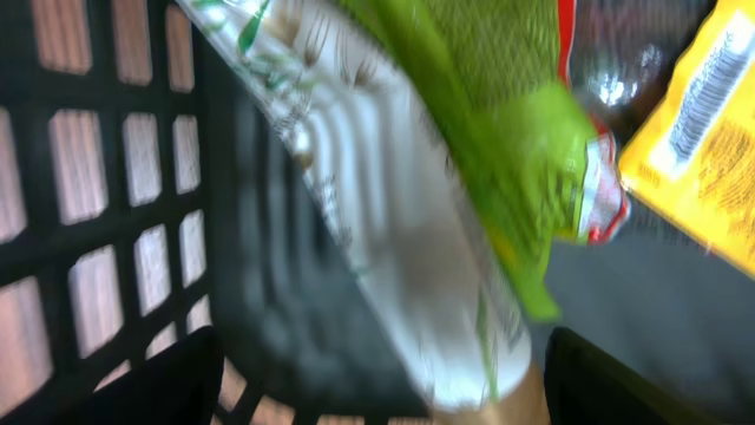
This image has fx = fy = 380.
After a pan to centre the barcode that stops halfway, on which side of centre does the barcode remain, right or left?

Right

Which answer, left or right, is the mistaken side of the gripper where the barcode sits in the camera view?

Left

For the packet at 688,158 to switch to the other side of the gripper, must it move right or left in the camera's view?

Left

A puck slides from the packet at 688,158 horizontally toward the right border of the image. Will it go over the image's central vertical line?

No

